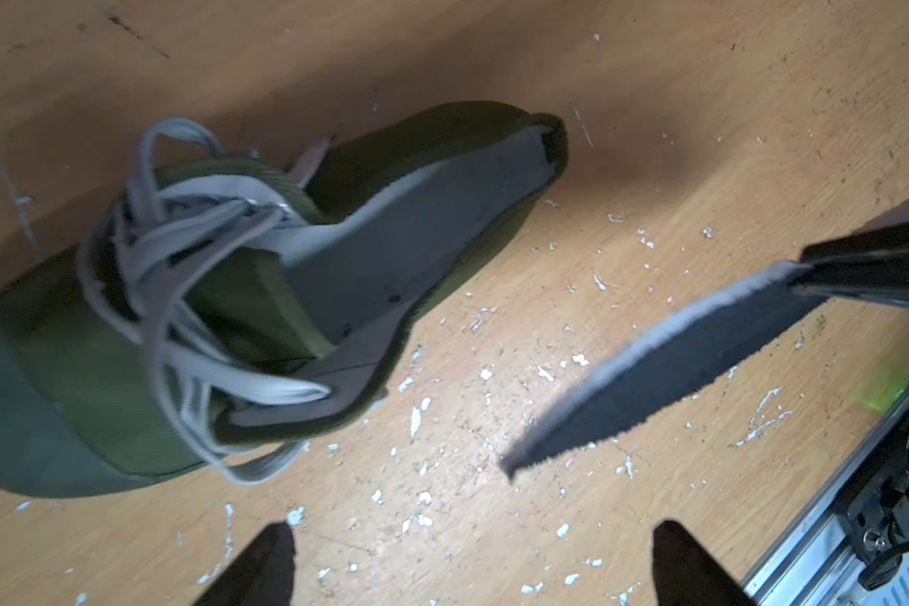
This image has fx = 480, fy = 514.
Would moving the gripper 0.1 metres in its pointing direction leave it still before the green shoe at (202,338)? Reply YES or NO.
NO
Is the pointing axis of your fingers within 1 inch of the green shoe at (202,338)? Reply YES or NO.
NO
